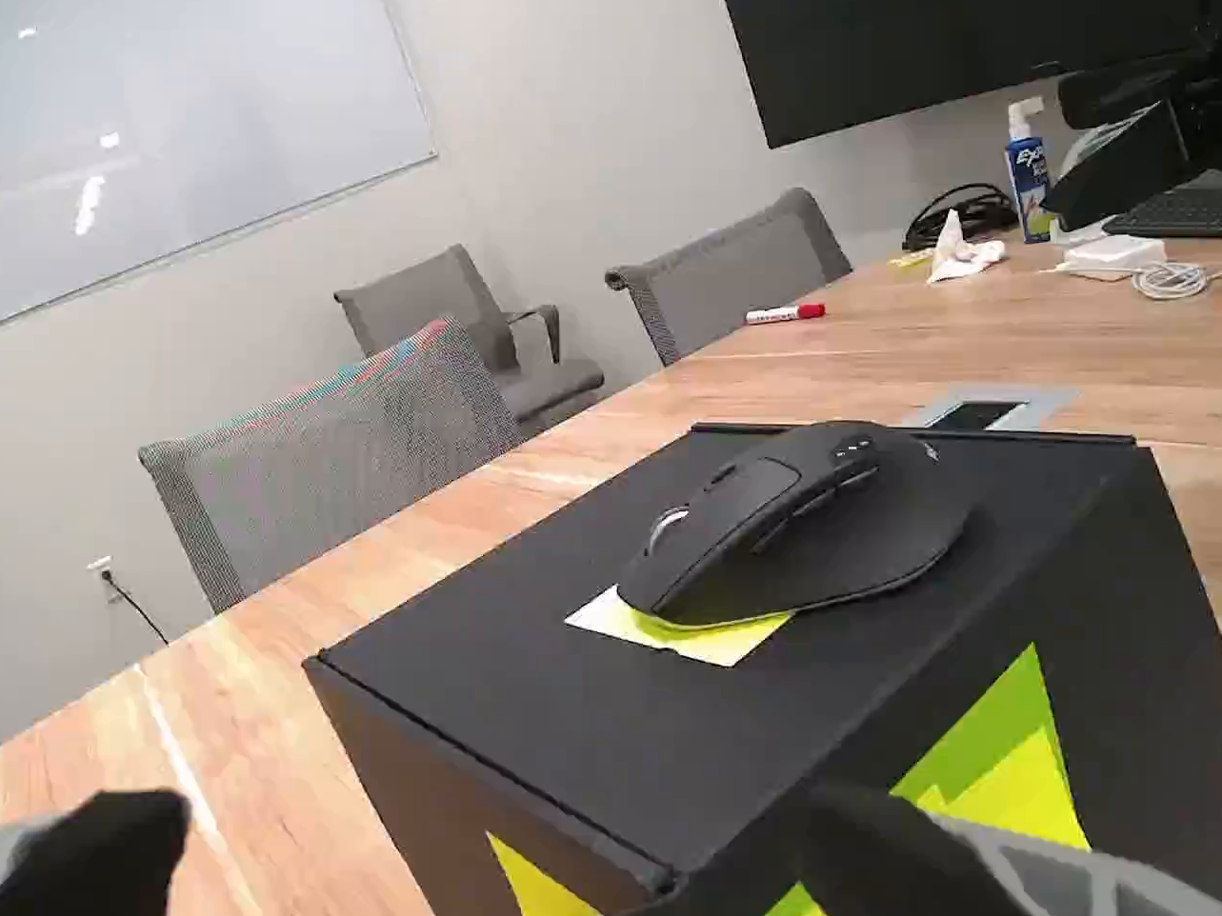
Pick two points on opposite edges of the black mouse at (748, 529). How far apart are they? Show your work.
Real size: about 9.5 cm
Edges: (640, 552), (947, 487)
Apparent size = sqrt((947 - 640)^2 + (552 - 487)^2) = 314 px
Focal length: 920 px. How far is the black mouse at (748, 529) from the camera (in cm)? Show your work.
Distance = focal length * real size / apparent size = 920 * 9.5 / 314 = 27.8 cm
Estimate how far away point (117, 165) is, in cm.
240.0
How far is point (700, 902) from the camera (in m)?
0.187
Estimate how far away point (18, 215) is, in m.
2.308
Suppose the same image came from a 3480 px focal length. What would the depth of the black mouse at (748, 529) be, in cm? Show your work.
Distance = focal length * real size / apparent size = 3480 * 9.5 / 314 = 105.3 cm
